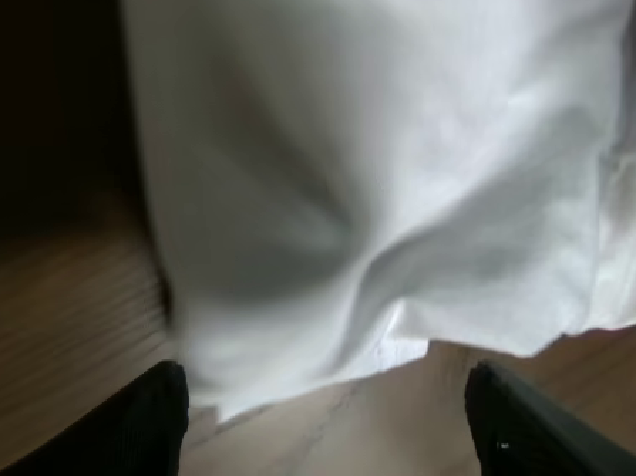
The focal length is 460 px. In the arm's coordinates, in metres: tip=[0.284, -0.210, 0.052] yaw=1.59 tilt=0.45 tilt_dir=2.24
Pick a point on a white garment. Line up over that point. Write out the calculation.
White garment: pixel (434, 175)
Spot straight below the gripper: (288, 330)
Offset right in the picture ≈ 0.045 m
Offset up in the picture ≈ 0.039 m
Picture right, in the arm's axes = (cos(yaw), sin(yaw)) = (cos(1.59), sin(1.59)) = (-0.019, 1.000)
Picture up, in the arm's axes = (-sin(yaw), cos(yaw)) = (-1.000, -0.019)
Move = offset right · picture right + offset up · picture up = 0.045 · (-0.019, 1.000) + 0.039 · (-1.000, -0.019) = (-0.040, 0.044) m
Target = tip + move = (0.284, -0.210) + (-0.040, 0.044) = (0.244, -0.166) m
Distance to move = √((-0.040)² + 0.044²) = 0.059 m
Lined up before moving (within 0.02 m)? 0.059 ≥ 0.02, so no
